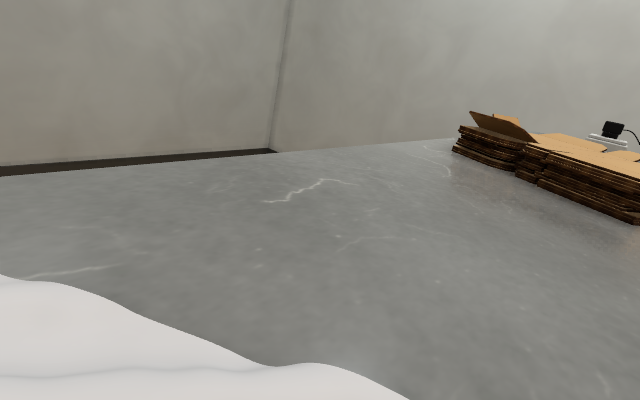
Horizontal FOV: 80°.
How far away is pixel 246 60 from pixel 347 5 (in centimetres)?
78.4

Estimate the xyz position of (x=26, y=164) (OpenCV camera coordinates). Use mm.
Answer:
(-1458, -176, 1912)

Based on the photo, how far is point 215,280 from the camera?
0.137 m

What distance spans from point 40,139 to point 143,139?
533mm

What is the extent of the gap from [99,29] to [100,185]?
86.58 inches

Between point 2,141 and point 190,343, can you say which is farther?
point 2,141

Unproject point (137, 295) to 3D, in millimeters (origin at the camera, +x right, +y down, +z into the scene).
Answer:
(-57, 30, 121)

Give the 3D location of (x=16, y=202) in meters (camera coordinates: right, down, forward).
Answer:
(-0.127, 0.001, 0.161)

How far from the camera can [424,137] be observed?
7.774ft

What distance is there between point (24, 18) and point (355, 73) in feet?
5.865

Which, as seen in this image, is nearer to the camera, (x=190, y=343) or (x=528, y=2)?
(x=190, y=343)

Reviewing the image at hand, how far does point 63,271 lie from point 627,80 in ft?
7.428

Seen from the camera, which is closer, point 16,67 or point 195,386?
point 195,386

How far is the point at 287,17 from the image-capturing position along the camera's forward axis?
9.429ft

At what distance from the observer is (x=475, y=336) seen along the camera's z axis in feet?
0.445

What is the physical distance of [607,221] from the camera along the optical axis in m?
0.325

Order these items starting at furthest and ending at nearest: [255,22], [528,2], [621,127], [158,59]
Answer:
[255,22]
[158,59]
[528,2]
[621,127]

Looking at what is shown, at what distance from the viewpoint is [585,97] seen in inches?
72.78

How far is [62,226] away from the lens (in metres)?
0.151

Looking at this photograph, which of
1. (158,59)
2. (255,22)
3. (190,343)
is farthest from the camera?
(255,22)

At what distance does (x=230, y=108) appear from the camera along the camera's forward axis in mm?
2767

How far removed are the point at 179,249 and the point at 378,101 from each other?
98.49 inches

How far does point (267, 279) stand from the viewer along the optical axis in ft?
0.472
